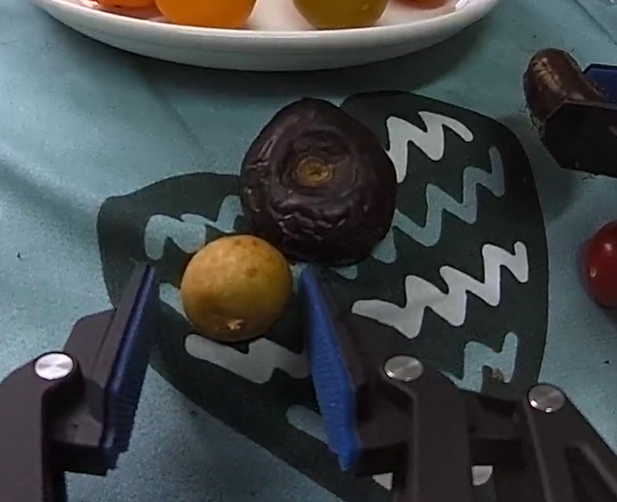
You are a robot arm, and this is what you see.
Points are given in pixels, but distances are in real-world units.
The distance separating the point at x=508, y=411 and the point at x=462, y=227 is roughly 8.2 centimetres.
The extra depth of the point at x=462, y=227 over the point at x=371, y=211 is 2.4 centimetres.
Measured from the camera, the farther of the point at x=531, y=43 and the point at x=508, y=411 is the point at x=531, y=43.
The depth of the point at x=310, y=334 is 11.8 centimetres.
